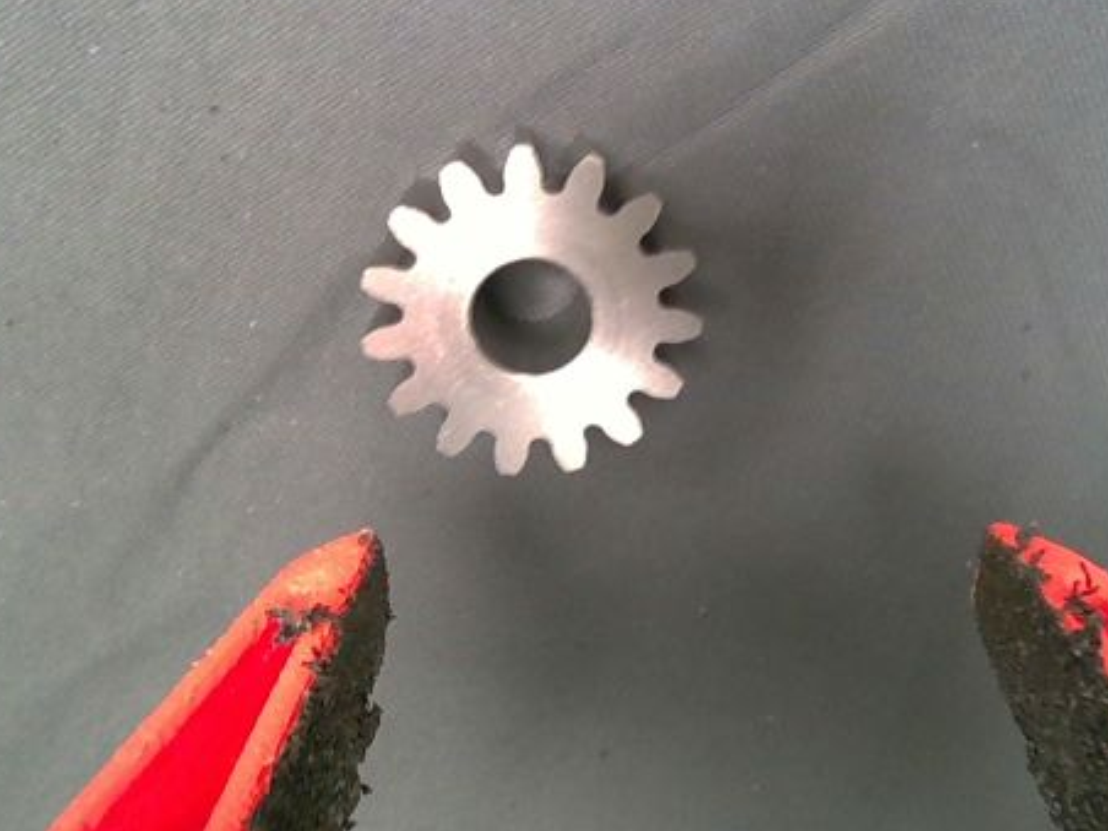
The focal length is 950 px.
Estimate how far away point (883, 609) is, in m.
0.157
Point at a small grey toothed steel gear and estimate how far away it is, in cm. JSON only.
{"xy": [520, 224], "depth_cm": 11.2}
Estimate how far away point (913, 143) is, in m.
0.136
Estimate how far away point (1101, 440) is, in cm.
15.2
